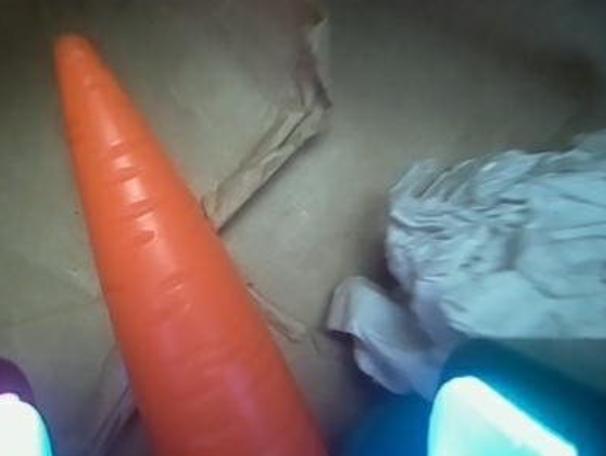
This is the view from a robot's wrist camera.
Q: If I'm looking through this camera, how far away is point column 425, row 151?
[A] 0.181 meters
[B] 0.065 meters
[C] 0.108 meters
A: C
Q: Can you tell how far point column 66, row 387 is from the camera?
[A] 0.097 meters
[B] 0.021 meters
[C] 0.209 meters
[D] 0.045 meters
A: A
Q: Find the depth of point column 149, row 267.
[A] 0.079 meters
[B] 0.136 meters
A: A
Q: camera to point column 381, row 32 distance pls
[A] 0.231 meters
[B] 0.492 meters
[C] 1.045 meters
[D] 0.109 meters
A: D
